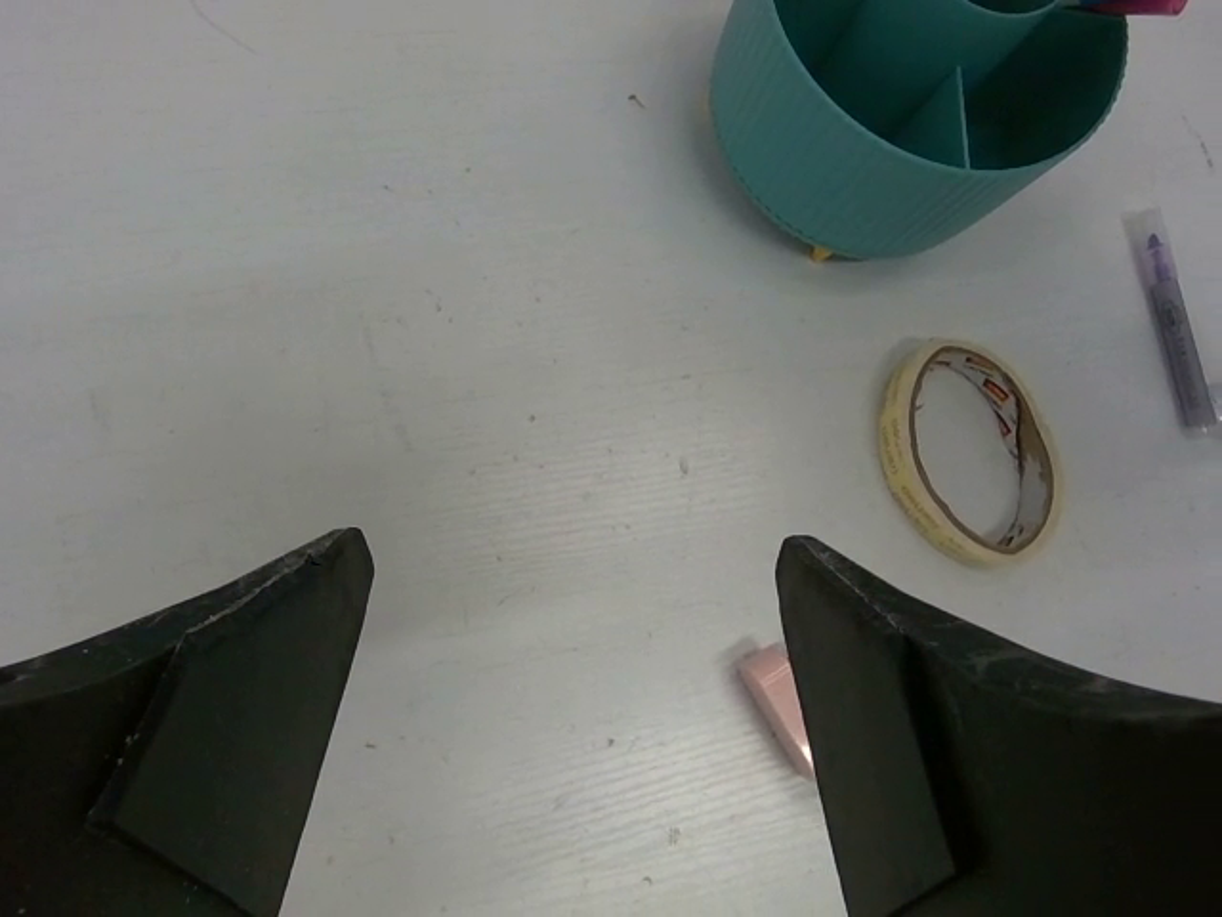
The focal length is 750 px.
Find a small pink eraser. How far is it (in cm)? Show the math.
Pixel: (766, 669)
Edge pixels: (758, 652), (808, 776)
Apparent span = sqrt((808 - 758)**2 + (776 - 652)**2) = 134 px
Actual span ~ 5.3 cm
Depth = focal length * actual span / apparent span = 750 * 5.3 / 134 = 29.7 cm
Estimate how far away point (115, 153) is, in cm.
31.8
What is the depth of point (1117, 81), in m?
0.283
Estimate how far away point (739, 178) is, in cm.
33.0
